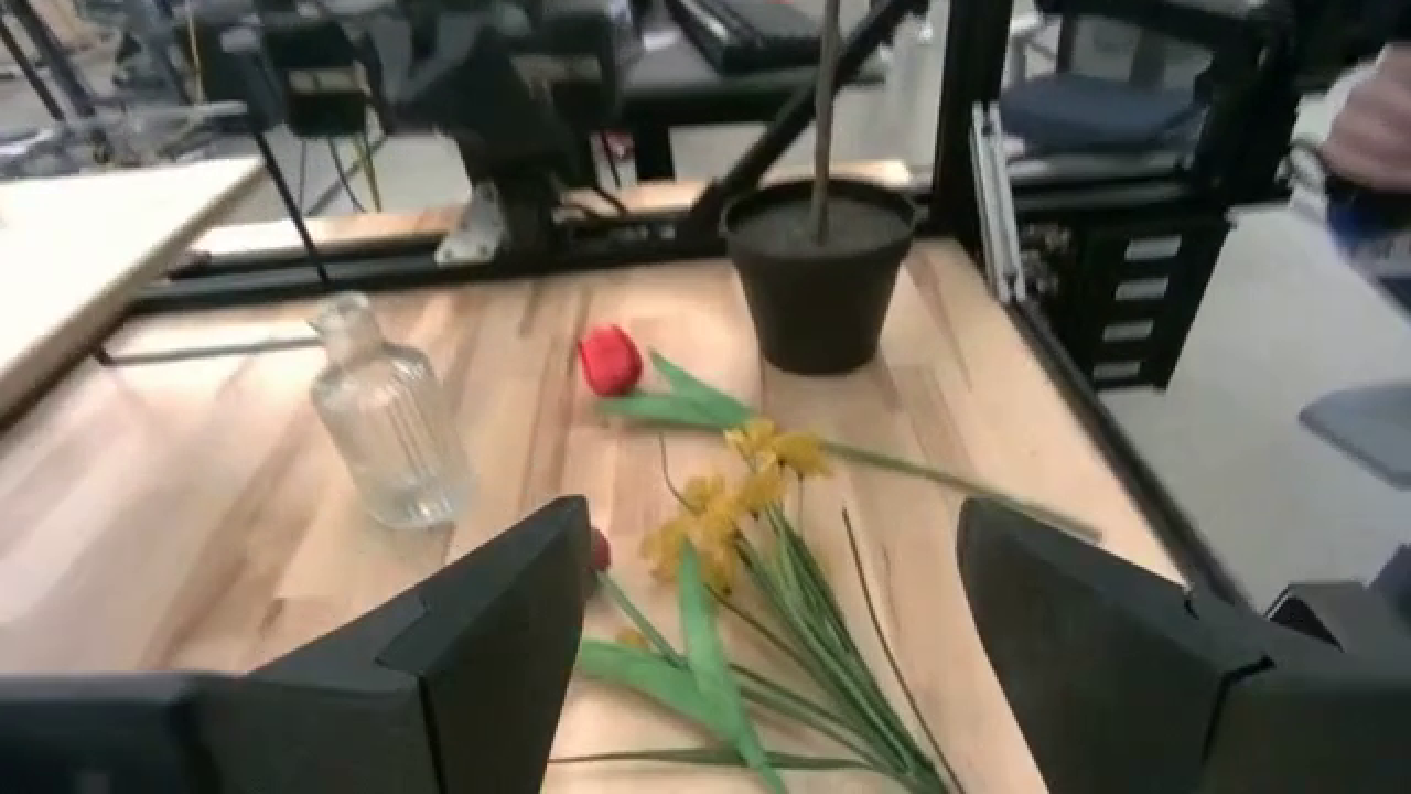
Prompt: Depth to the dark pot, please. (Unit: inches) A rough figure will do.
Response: 16 inches

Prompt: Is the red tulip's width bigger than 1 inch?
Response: yes

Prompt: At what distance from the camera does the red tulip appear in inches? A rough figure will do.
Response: 18 inches

